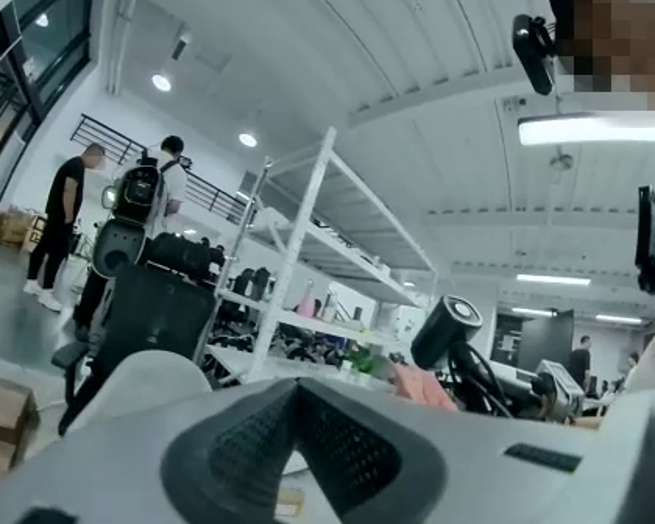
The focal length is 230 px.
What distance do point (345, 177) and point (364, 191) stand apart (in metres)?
0.164

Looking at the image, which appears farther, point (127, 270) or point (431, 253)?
point (431, 253)

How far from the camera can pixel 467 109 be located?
160.6 cm

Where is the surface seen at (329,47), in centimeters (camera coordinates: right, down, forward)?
(6.8, -157.0, 137.1)

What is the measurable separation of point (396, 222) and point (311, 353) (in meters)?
1.399

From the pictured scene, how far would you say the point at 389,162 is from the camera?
252.3 centimetres

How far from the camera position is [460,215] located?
299.4cm

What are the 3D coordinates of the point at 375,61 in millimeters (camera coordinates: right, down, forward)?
(396, -1473, 1428)

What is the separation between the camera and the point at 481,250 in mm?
3814

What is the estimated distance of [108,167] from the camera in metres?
4.126

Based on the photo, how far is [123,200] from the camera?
1.250 meters

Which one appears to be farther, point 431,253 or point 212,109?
point 212,109

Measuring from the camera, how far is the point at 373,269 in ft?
4.878

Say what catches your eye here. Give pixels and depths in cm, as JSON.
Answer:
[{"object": "chair", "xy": [128, 384], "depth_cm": 44.9}]

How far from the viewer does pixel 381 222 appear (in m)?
1.752

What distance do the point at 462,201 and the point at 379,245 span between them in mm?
1501

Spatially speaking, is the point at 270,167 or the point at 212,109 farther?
the point at 212,109

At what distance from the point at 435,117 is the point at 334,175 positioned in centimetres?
125.6
